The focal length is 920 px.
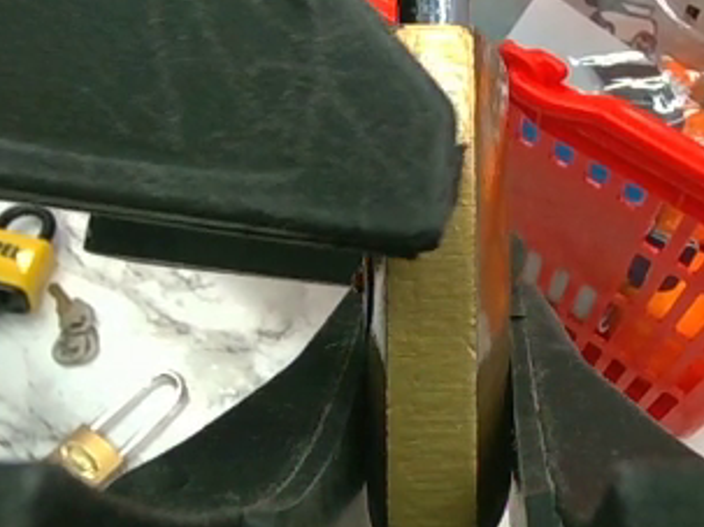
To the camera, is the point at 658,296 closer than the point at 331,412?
No

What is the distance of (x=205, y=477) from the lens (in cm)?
8.1

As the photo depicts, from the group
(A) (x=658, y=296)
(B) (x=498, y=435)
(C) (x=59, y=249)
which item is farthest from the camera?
(C) (x=59, y=249)

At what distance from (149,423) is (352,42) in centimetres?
44.4

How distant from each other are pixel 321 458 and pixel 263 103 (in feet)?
0.116

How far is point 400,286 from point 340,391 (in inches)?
0.85

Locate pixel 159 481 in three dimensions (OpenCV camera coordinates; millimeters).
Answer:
(-16, 18, 80)

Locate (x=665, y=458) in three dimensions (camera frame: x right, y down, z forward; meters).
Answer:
(0.028, 0.017, 0.080)

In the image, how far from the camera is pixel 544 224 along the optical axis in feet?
1.261

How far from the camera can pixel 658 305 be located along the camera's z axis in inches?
14.79

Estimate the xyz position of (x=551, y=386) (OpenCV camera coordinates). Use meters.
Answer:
(0.022, 0.014, 0.100)

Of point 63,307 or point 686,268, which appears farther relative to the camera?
point 63,307

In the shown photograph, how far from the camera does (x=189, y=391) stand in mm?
503

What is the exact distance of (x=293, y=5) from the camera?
74mm

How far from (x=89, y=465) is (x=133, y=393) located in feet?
0.145

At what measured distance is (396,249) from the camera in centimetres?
7.4

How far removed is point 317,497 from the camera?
87 millimetres

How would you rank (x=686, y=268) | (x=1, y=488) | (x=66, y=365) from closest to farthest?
(x=1, y=488) → (x=686, y=268) → (x=66, y=365)

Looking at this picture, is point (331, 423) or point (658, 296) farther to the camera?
point (658, 296)

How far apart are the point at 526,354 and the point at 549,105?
7.53 inches

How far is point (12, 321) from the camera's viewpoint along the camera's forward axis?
528 millimetres

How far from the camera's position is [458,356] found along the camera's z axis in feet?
0.286
